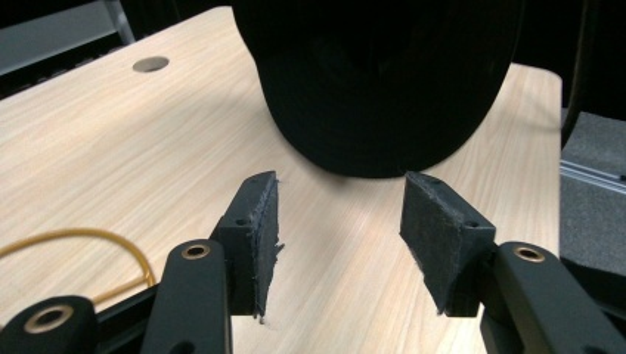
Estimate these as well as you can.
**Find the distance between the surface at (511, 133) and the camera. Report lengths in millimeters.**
346 mm.

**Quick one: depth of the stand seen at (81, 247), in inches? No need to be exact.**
10 in.

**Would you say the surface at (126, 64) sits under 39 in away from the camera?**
Yep.

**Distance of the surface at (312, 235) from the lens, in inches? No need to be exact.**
10 in.

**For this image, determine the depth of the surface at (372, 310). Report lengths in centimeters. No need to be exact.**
21 cm.

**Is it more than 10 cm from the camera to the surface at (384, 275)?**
Yep.

